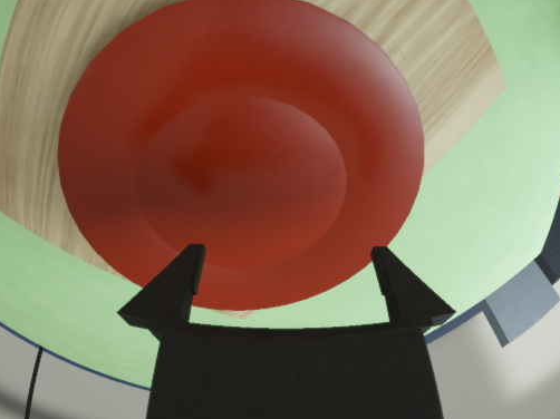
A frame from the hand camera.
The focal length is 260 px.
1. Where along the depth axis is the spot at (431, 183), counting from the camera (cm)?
17.5
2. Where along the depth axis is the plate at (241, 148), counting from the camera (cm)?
13.3
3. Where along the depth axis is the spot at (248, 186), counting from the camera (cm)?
15.0
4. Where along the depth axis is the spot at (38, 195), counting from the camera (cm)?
13.3
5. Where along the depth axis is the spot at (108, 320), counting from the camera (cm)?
25.2
